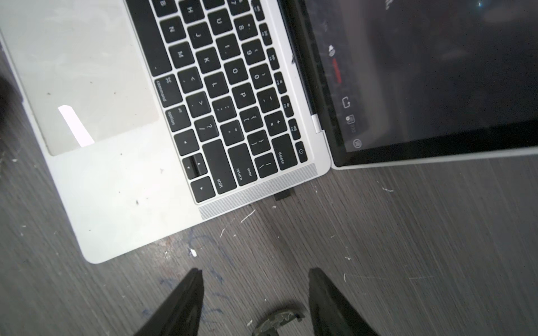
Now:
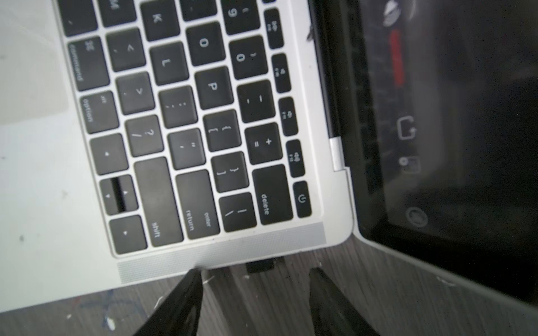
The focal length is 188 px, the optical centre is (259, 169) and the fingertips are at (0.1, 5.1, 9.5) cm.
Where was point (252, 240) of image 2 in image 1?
[276, 180]
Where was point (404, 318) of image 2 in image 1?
[368, 215]
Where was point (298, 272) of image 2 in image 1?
[304, 199]
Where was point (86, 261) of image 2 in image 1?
[179, 209]
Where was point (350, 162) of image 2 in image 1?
[324, 128]
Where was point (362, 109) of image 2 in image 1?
[326, 97]
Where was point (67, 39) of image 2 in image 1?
[154, 77]
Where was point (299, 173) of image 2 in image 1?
[297, 137]
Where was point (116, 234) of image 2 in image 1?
[195, 190]
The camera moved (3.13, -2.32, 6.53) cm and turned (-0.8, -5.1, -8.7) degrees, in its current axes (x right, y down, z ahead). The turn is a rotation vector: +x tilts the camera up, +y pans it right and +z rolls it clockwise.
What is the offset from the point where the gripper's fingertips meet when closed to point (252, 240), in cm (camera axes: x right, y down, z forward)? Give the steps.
In image 1: (276, 180)
Lens distortion: small
Without the rotation = (276, 180) rotated by (0.8, 5.1, 8.7) degrees = (291, 181)
Shift in y = 181 - 240 = -59 px
Pixels from centre = 181 - 169 = 12 px
Depth = (focal length · move down - pixels from centre · move ahead) / shift = (188 · (-2.32) - 12 · 6.53) / (-59) = (-436.16 - 78.36) / (-59) = -514.52 / (-59) = 8.7 cm
Right of the camera ≈ -0.3 cm
Down from the camera ≈ 3.1 cm
Offset = (right, down, depth) - fingertips = (-0.3, 3.1, 8.7) - (0.1, 5.1, 9.5) = (-0.4, -2.0, -0.8) cm
Would the fingertips close on that exact spot? no
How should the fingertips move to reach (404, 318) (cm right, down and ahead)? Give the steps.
In image 1: (368, 215)
Lens distortion: small
Without the rotation = (368, 215) rotated by (0.8, 5.1, 8.7) degrees = (382, 233)
Shift in y = 233 - 318 = -85 px
Pixels from centre = 233 - 169 = 64 px
Depth = (focal length · move down - pixels from centre · move ahead) / shift = (188 · (-2.32) - 64 · 6.53) / (-85) = (-436.16 - 417.92) / (-85) = -854.08 / (-85) = 10.0 cm
Right of the camera ≈ 7.8 cm
Down from the camera ≈ 7.4 cm
Offset = (right, down, depth) - fingertips = (7.8, 7.4, 10.0) - (0.1, 5.1, 9.5) = (7.7, 2.3, 0.5) cm
Would the fingertips close on that exact spot? no
